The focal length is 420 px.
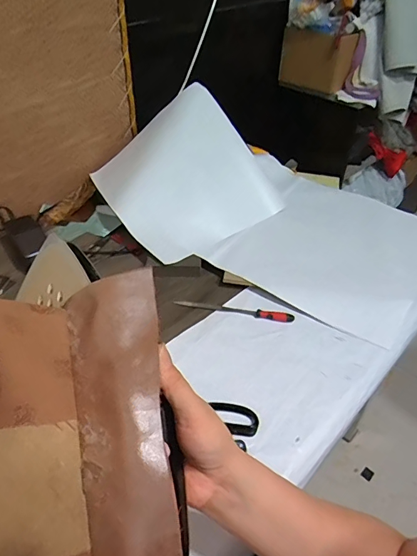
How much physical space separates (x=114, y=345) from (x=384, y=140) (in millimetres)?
1489

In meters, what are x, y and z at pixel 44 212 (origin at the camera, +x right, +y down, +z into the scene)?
(-0.350, -0.140, 0.908)

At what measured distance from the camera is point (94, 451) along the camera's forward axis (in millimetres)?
220

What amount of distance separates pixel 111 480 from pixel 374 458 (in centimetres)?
124.5

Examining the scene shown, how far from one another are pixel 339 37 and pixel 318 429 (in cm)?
109.7

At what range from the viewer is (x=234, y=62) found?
5.715 ft

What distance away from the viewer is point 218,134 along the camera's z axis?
0.88 meters

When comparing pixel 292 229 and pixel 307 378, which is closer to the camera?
pixel 307 378

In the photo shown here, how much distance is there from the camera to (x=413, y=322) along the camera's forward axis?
0.70 meters

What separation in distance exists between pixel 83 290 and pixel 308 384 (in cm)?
43.3

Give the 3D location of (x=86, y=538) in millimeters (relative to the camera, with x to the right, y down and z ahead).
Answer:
(-60, 129, 210)

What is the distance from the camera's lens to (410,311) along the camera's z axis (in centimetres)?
70.0

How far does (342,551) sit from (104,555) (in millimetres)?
244

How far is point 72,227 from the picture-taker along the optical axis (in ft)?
2.83

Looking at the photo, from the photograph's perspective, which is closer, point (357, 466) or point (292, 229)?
point (292, 229)

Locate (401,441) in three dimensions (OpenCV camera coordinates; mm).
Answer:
(582, 495, 1283)

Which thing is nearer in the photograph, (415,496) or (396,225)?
(396,225)

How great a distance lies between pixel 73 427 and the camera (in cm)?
22.6

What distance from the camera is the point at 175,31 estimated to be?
1467 millimetres

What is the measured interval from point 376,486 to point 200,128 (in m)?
1.08

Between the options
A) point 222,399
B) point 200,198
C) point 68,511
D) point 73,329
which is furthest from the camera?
point 200,198

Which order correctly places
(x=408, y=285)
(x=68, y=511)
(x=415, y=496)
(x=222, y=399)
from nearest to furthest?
(x=68, y=511) → (x=222, y=399) → (x=408, y=285) → (x=415, y=496)

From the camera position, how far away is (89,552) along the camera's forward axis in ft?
0.68
